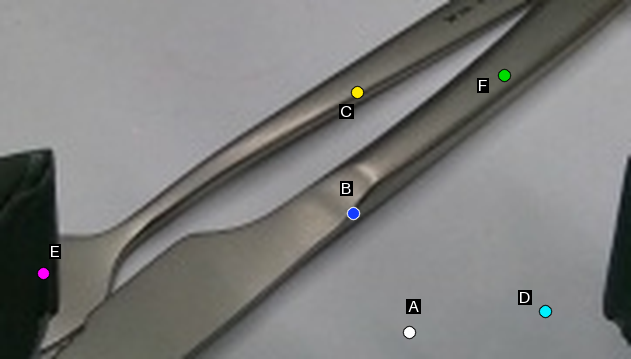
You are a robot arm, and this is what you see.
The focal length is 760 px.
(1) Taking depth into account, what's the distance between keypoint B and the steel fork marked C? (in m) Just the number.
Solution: 0.03
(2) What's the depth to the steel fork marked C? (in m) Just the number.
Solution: 0.17
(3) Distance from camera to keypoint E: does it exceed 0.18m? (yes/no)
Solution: no
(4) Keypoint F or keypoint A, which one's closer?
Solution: keypoint A
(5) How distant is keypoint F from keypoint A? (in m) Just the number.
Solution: 0.06
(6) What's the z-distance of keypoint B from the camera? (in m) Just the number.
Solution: 0.15
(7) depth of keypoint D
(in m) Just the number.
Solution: 0.14
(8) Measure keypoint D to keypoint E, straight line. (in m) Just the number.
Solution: 0.09
